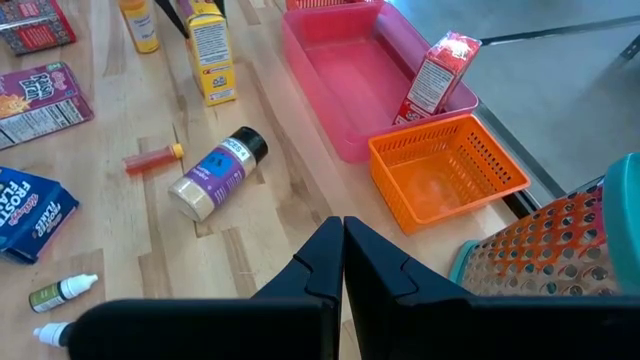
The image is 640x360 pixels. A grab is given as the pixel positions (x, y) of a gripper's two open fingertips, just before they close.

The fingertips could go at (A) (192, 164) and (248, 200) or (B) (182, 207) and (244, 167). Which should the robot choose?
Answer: A

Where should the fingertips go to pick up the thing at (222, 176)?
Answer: [[197, 157], [248, 204]]

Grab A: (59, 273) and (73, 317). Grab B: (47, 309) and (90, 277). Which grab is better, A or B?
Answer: A

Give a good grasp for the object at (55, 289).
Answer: [[66, 274], [73, 312]]

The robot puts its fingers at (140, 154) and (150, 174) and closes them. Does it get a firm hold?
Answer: Yes

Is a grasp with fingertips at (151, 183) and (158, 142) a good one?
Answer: Yes

